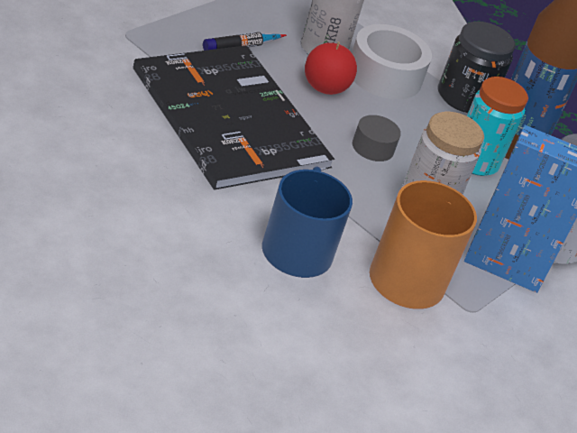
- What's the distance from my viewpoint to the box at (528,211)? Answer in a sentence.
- The box at (528,211) lies at roughly 1.29 metres from the camera.
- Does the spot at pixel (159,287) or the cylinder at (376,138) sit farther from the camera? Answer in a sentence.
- Of the spot at pixel (159,287) and the cylinder at (376,138), the one sitting further away is the cylinder at (376,138).
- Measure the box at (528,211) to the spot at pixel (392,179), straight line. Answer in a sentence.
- A straight line from the box at (528,211) to the spot at pixel (392,179) would be 0.21 metres long.
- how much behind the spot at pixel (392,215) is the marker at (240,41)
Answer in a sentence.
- The camera's distance to the marker at (240,41) is greater than its distance to the spot at pixel (392,215) by 0.32 metres.
